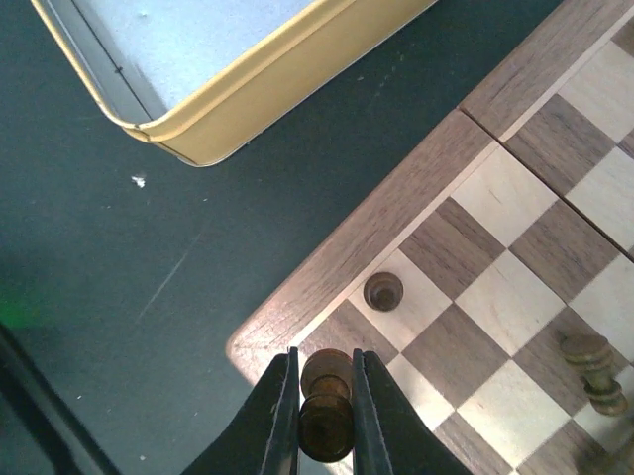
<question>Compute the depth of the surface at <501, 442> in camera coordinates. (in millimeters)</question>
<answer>149mm from the camera.</answer>
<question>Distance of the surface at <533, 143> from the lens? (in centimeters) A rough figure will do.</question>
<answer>Estimated at 15cm.</answer>
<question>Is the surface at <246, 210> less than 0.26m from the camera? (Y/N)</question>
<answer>Y</answer>
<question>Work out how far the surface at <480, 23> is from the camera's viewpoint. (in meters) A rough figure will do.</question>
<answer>0.18m from the camera.</answer>
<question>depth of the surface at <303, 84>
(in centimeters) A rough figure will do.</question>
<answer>I'd say 18cm.</answer>
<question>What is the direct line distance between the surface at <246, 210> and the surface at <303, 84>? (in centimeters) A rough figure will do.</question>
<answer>Somewhere around 7cm.</answer>
